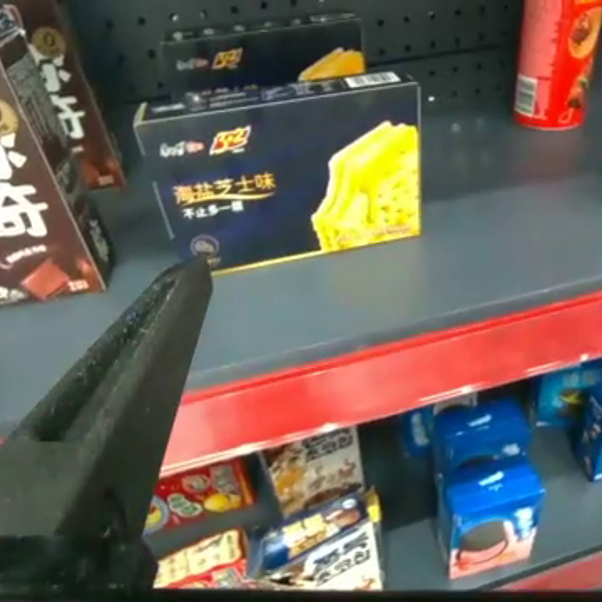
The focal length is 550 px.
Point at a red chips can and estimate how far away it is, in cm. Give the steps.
Position in the image: (550, 57)
Edge pixels: (520, 59), (592, 66)
Apparent size = sqrt((592 - 520)^2 + (66 - 59)^2) = 72 px
Physical size: about 6.3 cm
Depth = focal length * physical size / apparent size = 550 * 6.3 / 72 = 48.1 cm
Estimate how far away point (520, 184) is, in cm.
43.9
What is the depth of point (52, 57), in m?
0.414
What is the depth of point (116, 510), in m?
0.079
